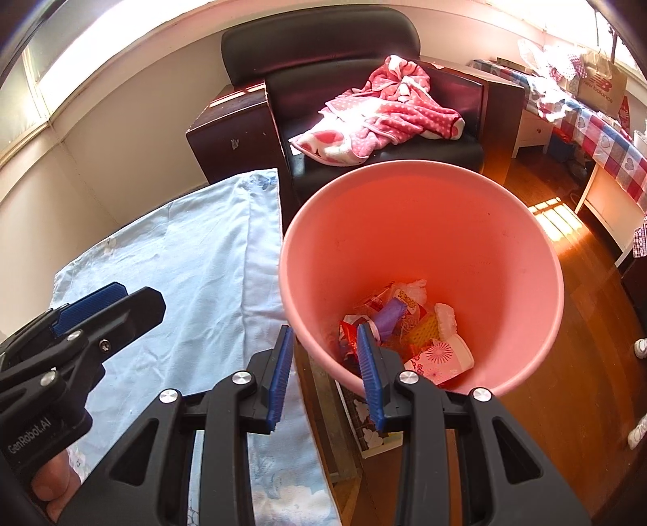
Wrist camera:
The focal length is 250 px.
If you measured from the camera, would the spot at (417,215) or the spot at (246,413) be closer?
Looks like the spot at (246,413).
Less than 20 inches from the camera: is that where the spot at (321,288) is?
Yes.
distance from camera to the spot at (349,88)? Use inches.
I'd say 29.4 inches.
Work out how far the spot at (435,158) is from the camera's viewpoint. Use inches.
Approximately 21.1 inches.
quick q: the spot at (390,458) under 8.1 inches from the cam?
No.
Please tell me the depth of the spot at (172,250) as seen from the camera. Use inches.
It's about 10.8 inches away.
